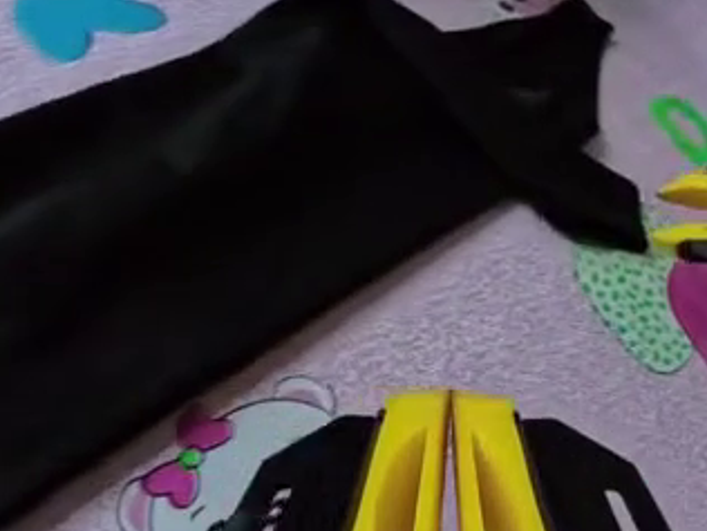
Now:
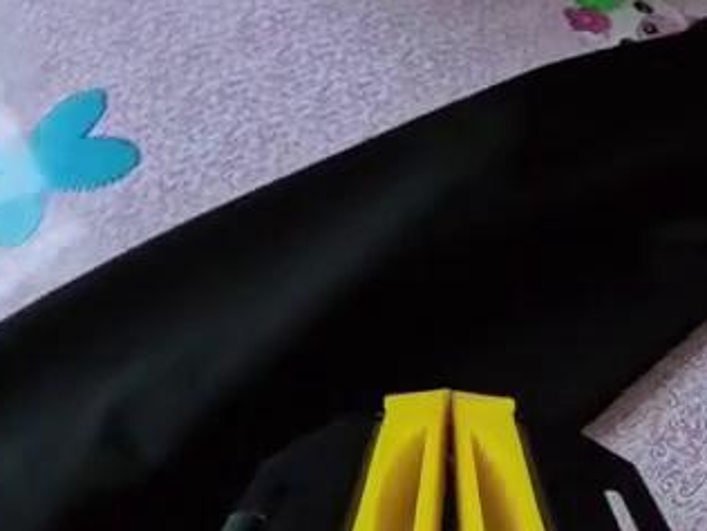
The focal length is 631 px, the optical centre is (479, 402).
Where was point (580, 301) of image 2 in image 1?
[470, 151]
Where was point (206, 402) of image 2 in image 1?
[236, 166]
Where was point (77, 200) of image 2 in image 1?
[116, 38]
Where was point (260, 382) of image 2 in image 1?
[272, 159]
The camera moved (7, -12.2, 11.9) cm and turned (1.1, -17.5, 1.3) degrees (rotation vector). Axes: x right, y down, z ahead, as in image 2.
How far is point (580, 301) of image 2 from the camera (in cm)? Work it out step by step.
Same point in image 1: (470, 151)
Lens distortion: too large to triangulate
Depth by eye ≈ 28.9 cm
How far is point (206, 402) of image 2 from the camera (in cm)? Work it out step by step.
Same point in image 1: (236, 166)
Lens distortion: too large to triangulate
Depth by eye ≈ 23.0 cm
